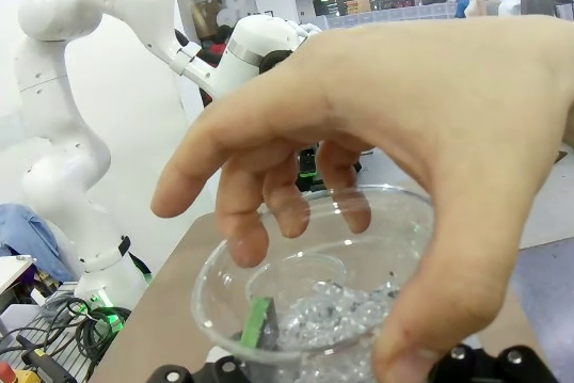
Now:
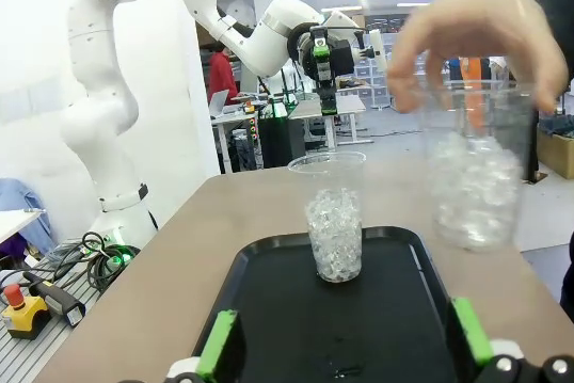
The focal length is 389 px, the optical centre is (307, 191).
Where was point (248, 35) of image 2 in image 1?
[215, 65]
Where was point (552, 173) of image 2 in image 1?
[572, 151]
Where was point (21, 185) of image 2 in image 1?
[25, 209]
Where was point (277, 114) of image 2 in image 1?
hidden
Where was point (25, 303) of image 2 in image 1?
[17, 379]
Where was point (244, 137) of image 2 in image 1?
hidden
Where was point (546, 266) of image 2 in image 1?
[571, 259]
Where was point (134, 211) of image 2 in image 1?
[117, 269]
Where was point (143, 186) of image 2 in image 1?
[124, 238]
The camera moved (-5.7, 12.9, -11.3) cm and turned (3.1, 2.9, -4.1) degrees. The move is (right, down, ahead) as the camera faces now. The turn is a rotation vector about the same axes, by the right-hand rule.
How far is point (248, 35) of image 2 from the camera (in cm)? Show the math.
In image 1: (215, 65)
Lens distortion: too large to triangulate
Depth ≈ 76.9 cm
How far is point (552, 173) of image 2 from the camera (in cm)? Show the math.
In image 1: (572, 151)
Lens distortion: too large to triangulate
Depth ≈ 302.8 cm
